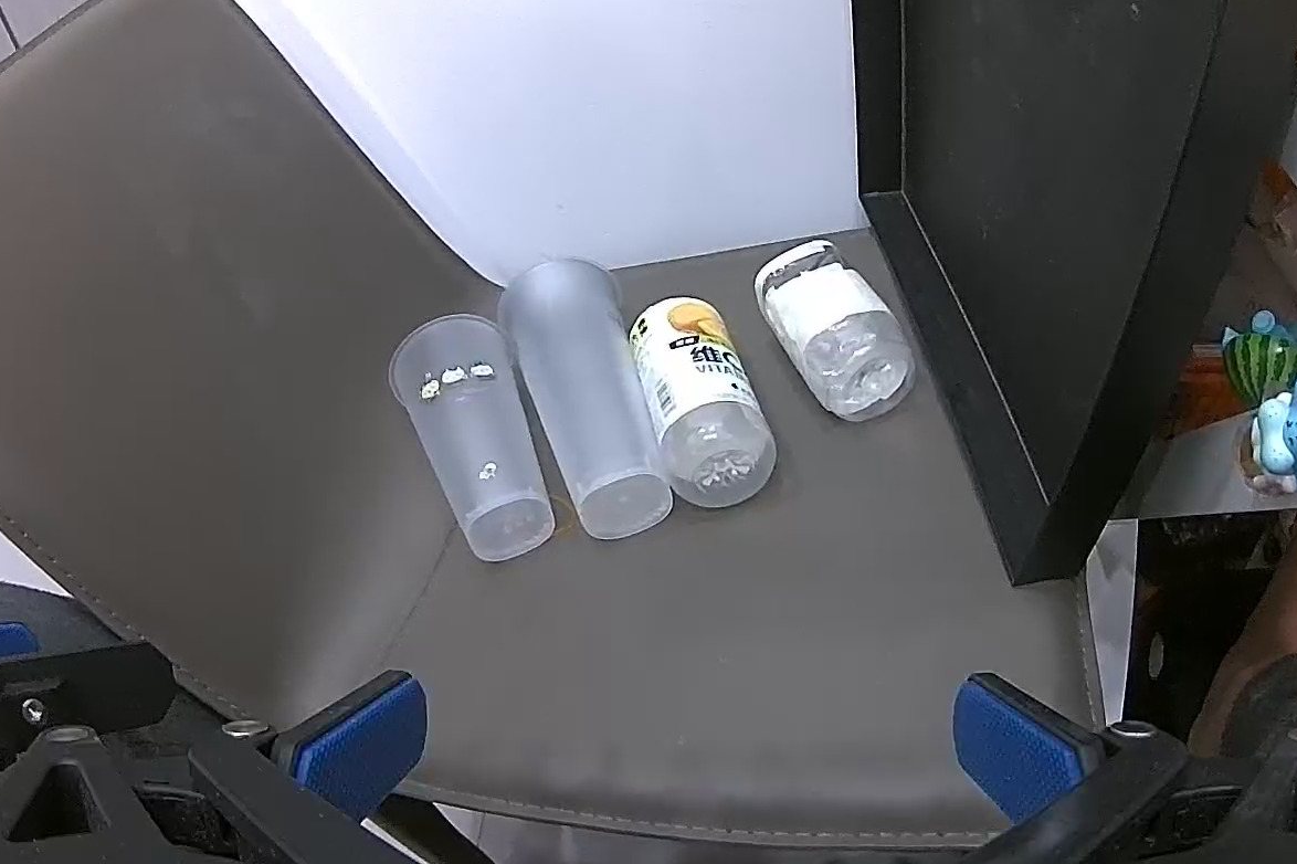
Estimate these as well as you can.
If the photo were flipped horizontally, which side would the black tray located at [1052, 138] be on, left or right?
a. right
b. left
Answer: b
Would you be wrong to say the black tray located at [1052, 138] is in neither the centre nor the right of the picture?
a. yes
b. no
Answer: a
